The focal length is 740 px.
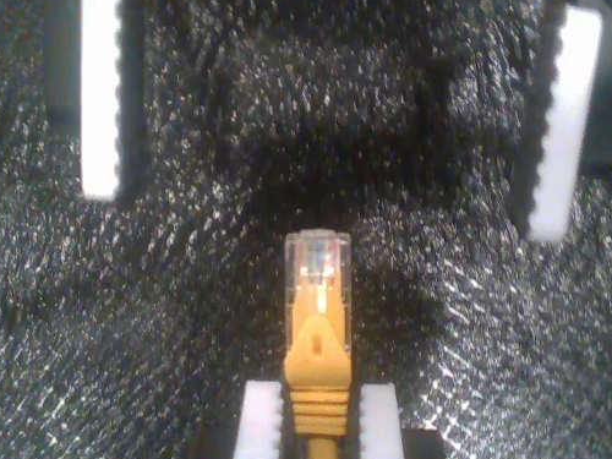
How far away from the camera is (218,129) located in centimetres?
40.6

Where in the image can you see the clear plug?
(320, 267)

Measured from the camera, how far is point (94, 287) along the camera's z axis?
0.406m

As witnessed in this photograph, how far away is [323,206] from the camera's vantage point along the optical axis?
0.396 m

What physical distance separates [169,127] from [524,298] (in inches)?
8.23

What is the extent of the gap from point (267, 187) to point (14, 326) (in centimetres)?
15.6

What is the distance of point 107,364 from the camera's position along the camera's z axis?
40.2 cm

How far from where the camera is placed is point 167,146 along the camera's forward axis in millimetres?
408

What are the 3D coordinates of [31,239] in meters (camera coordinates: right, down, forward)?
(-0.149, 0.005, 0.412)

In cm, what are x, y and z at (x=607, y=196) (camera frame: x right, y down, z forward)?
(15.5, -1.7, 38.2)

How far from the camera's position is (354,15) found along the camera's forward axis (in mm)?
402

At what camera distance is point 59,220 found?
0.412 metres

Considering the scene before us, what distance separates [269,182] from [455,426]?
0.522ft

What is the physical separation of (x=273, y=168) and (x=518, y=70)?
13.9 cm

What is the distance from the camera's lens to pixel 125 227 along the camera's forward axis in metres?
0.407
